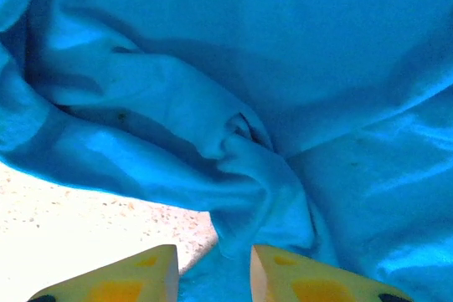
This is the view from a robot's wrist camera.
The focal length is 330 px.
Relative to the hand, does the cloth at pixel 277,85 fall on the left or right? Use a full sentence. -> To line up with the cloth at pixel 277,85, the gripper must shift right.
